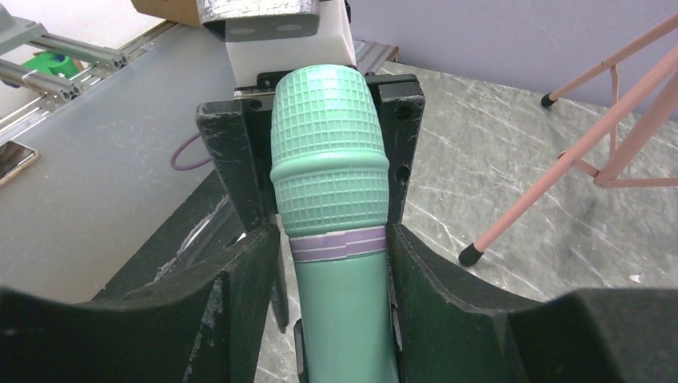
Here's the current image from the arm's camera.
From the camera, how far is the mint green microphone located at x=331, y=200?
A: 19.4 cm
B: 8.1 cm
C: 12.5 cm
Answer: C
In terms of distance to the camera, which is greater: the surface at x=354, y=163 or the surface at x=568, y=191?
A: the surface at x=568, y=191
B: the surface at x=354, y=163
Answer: A
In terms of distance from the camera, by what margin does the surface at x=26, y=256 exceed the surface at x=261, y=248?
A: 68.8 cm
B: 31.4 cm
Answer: B
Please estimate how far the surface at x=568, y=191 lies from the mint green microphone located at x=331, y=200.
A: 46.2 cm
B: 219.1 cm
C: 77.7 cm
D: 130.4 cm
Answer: A
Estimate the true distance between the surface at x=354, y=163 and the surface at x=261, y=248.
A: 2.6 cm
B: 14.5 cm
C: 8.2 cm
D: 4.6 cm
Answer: D
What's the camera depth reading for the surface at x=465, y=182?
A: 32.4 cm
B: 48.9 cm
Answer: B
